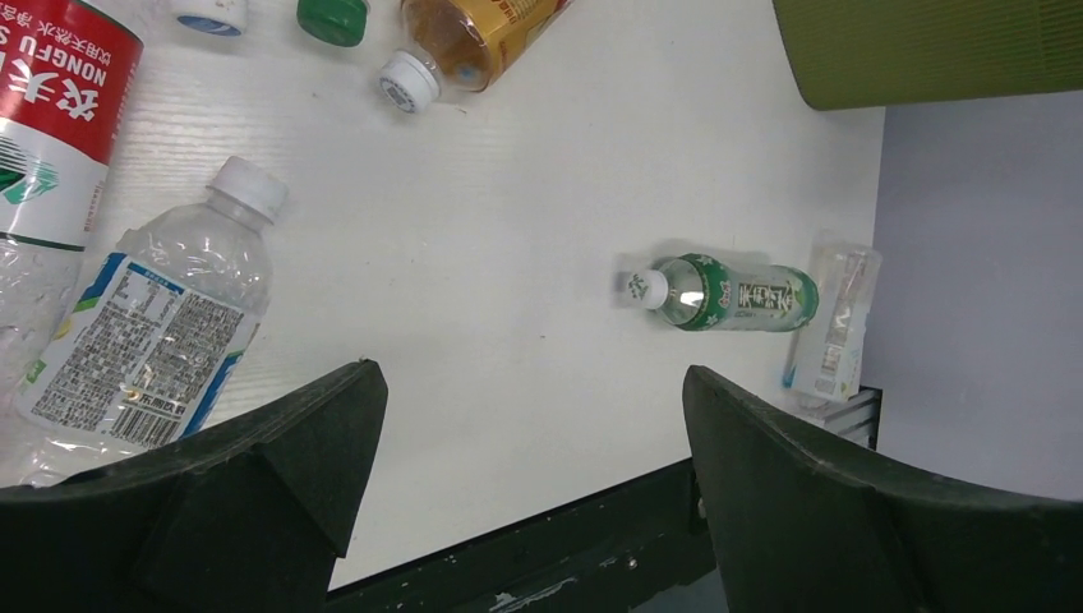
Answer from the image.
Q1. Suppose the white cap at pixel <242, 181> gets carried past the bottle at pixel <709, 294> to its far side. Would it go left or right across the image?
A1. right

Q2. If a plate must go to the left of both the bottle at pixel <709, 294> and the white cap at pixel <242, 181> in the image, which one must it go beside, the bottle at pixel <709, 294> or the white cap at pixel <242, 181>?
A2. the white cap

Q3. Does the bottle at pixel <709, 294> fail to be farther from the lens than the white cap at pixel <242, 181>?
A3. no

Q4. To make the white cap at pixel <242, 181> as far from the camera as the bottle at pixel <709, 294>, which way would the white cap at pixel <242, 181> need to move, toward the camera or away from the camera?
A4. away from the camera

